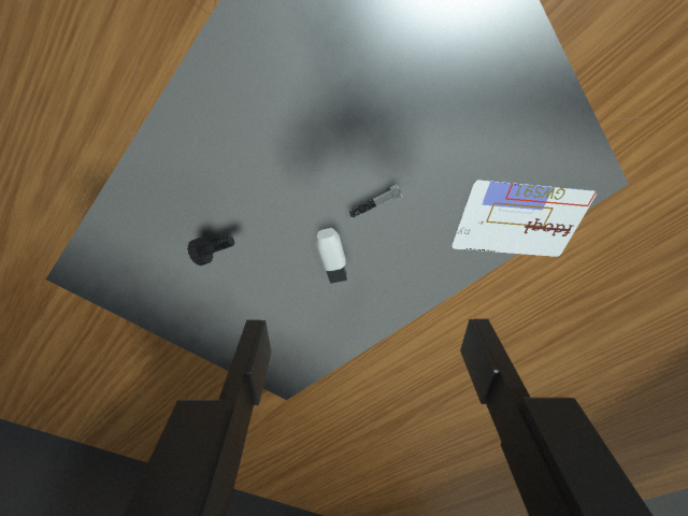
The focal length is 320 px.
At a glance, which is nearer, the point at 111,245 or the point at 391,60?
the point at 391,60

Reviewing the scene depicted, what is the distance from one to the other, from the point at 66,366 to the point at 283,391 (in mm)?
213

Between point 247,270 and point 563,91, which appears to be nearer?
point 563,91

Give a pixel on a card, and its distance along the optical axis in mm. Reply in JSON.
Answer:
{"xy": [520, 218], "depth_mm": 227}

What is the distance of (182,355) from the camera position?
30.8 centimetres

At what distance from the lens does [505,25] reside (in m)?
0.163

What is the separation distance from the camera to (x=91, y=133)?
0.190m

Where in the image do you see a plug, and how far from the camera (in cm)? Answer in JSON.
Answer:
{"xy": [331, 255], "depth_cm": 22.2}

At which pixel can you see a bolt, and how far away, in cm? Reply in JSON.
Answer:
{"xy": [376, 201], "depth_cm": 21.1}

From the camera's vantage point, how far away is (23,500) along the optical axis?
0.363m

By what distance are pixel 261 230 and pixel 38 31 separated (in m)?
0.150

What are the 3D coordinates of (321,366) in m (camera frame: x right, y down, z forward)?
(-0.022, 0.108, 0.321)

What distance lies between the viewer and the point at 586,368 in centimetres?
33.1

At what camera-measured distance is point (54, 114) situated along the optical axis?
7.24 inches

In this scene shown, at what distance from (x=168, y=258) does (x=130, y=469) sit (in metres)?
0.391

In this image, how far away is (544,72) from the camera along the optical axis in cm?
17.6

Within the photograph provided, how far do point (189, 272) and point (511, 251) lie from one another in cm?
24.8

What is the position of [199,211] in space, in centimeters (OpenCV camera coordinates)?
(-9.9, -3.2, 22.0)

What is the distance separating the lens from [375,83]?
177mm

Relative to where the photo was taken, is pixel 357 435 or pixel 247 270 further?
pixel 357 435
